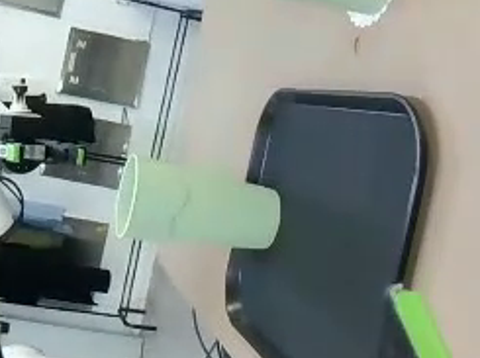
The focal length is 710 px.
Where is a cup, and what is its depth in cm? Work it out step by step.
Location: (167, 200)
Edges: (195, 240), (201, 167)
Size in pixels = √((201 − 195)² + (240 − 167)²) = 73 px
Physical size ≈ 7.3 cm
Depth = focal length × physical size / size in pixels = 710 × 7.3 / 73 = 71.0 cm
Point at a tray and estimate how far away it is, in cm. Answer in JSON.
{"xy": [341, 155], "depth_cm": 61.5}
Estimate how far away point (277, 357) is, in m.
0.65
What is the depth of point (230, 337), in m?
0.78
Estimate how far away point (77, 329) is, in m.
4.26
